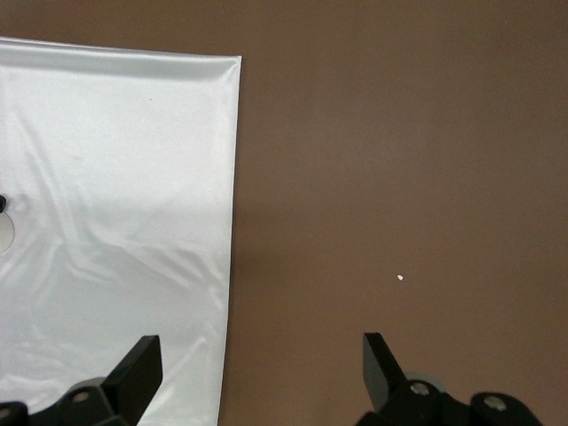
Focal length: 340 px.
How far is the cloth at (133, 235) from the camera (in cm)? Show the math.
Physical span ≈ 38.0 cm
Opposite edges: (15, 229), (230, 240)
Apparent span = sqrt((230 - 15)^2 + (240 - 229)^2) = 215 px
Distance from the camera = focal length * physical span / apparent span = 340 * 38.0 / 215 = 60.1 cm
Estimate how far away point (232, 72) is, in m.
0.564
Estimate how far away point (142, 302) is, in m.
0.615
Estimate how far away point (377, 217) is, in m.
0.590
